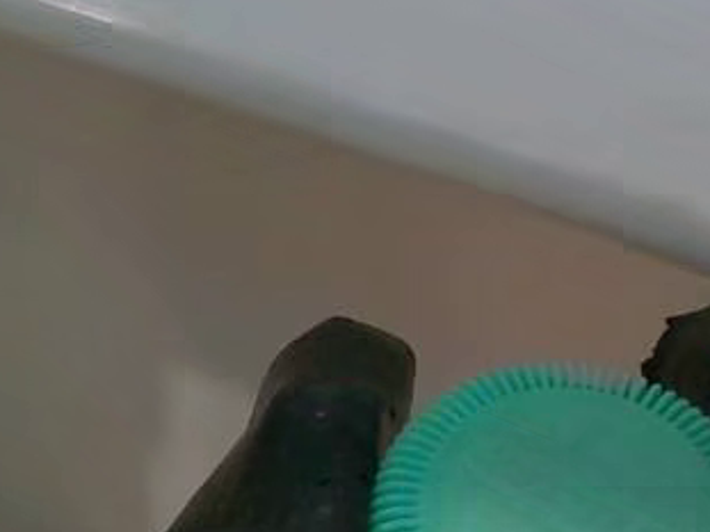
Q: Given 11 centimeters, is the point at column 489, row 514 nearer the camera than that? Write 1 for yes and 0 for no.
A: 1
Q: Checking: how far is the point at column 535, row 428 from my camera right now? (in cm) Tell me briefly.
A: Close to 7.1 centimeters.
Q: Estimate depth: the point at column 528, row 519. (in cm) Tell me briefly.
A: I'd estimate 6.6 centimeters.
